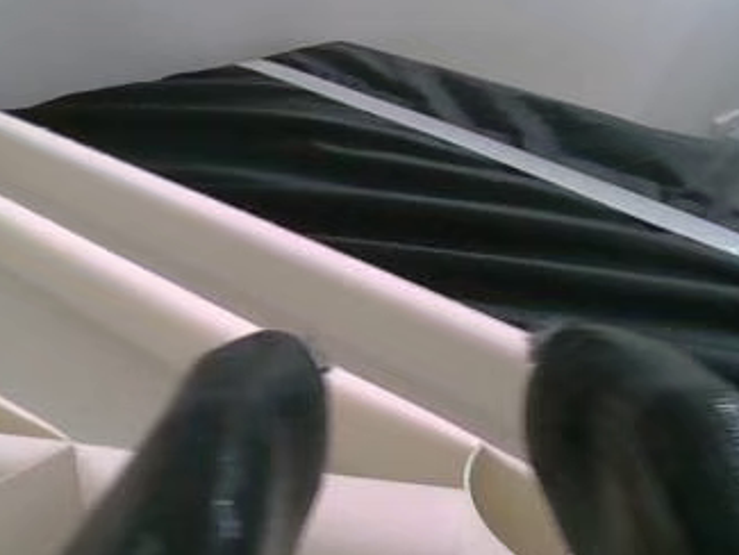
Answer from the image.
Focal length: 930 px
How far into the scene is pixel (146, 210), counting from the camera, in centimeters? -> approx. 35.1 cm
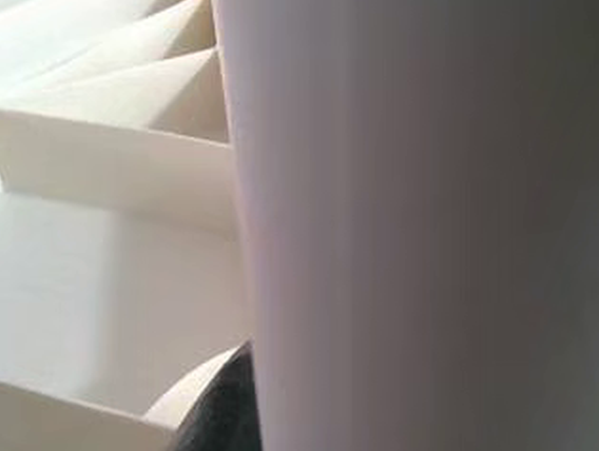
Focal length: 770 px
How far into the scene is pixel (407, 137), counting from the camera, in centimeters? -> approx. 4.7 cm
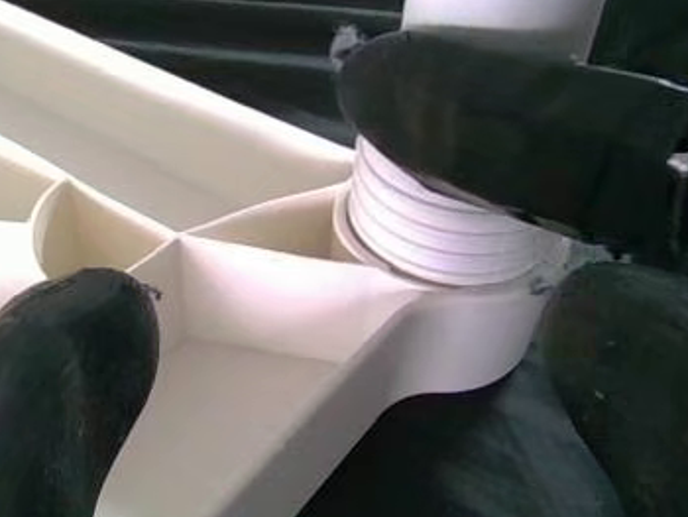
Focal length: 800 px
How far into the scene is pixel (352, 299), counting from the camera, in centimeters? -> approx. 17.6 cm
